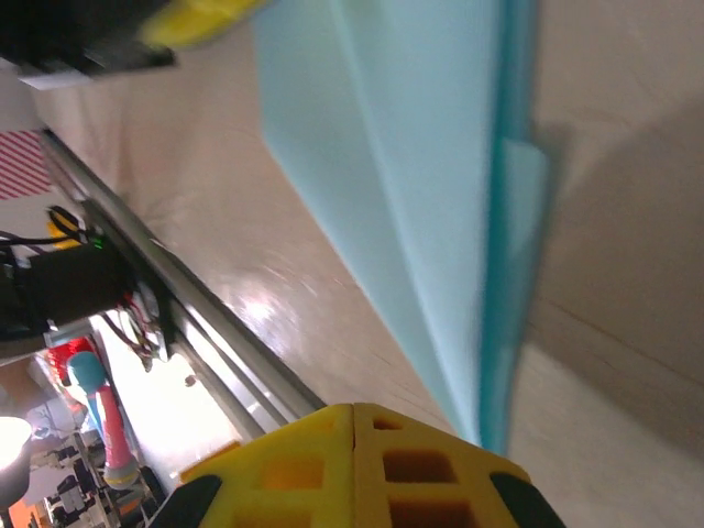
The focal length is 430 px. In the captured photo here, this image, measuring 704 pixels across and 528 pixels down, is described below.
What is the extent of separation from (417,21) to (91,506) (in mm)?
4041

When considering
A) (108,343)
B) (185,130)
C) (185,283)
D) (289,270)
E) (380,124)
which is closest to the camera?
(380,124)

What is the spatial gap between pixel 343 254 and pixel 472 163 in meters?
0.057

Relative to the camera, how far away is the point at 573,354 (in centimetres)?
9.1

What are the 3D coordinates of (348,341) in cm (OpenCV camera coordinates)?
(0.0, 2.7, 15.4)

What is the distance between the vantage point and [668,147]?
0.069 meters

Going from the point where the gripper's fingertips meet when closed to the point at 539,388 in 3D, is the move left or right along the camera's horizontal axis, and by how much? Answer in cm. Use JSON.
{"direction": "right", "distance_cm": 4.3}

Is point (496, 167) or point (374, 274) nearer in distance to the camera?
point (496, 167)

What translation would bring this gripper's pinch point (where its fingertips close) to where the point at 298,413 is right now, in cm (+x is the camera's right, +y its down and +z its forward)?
(-2.4, 3.5, 11.1)

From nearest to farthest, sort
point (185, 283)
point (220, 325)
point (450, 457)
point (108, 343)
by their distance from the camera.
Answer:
point (450, 457)
point (220, 325)
point (185, 283)
point (108, 343)

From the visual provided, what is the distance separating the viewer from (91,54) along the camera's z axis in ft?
0.292

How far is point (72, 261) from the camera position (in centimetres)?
33.8

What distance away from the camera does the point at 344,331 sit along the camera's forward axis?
6.07 inches

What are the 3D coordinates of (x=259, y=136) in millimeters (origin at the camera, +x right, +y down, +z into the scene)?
(-32, -48, 159)

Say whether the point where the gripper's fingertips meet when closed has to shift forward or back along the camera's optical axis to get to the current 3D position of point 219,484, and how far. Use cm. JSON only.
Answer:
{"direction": "back", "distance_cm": 3.1}

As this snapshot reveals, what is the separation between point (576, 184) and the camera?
81 millimetres

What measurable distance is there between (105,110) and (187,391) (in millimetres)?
214

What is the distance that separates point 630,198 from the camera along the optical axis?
0.247ft

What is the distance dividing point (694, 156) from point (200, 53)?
17.1 centimetres

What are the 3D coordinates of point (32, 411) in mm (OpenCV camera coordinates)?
(-808, 376, 1099)

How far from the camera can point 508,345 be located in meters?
0.103

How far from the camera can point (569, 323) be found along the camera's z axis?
0.296 feet

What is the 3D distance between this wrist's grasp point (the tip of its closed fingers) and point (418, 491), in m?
0.035

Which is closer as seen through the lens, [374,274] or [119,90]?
[374,274]

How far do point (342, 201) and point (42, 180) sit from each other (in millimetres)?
622

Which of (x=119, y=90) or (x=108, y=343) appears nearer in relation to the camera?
(x=119, y=90)

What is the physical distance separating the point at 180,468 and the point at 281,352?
0.347m
